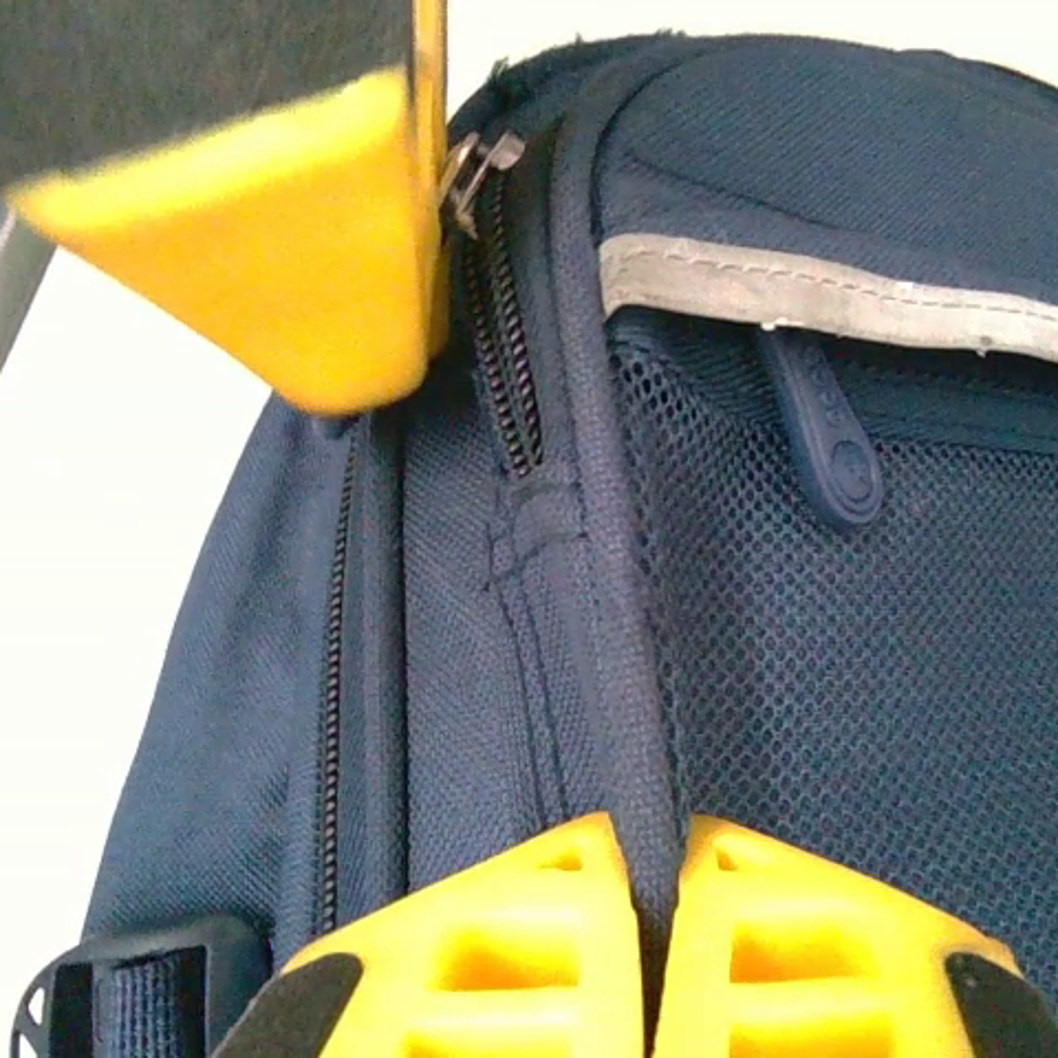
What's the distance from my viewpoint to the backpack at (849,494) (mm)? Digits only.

111

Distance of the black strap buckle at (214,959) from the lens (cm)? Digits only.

11.6

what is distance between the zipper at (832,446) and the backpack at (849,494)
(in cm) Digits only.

0.7

